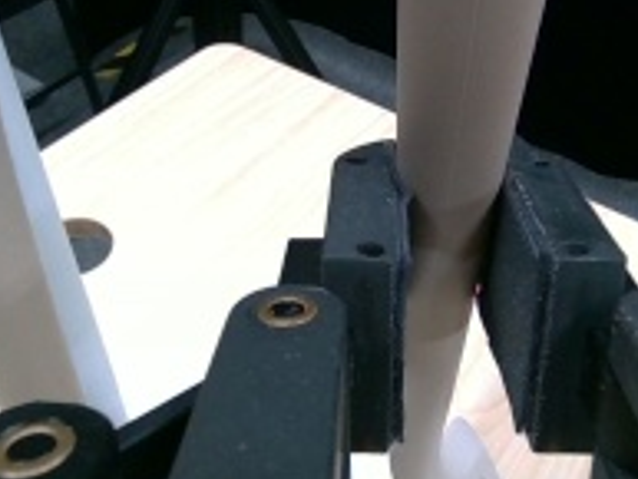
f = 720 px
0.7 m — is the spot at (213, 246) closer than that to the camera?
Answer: yes
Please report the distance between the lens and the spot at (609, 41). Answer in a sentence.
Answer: The spot at (609, 41) lies at roughly 1.186 m from the camera.
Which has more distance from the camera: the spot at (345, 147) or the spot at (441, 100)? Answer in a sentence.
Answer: Comparing the spot at (345, 147) and the spot at (441, 100), the more distant object is the spot at (345, 147).
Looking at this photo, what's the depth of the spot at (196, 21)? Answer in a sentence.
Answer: The camera sees the spot at (196, 21) at a depth of 1.559 m.
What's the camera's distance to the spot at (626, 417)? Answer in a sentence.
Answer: In this image, the depth of the spot at (626, 417) is roughly 0.074 m.
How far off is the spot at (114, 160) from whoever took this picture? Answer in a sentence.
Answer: Looking through the camera, the spot at (114, 160) is about 0.530 m away.
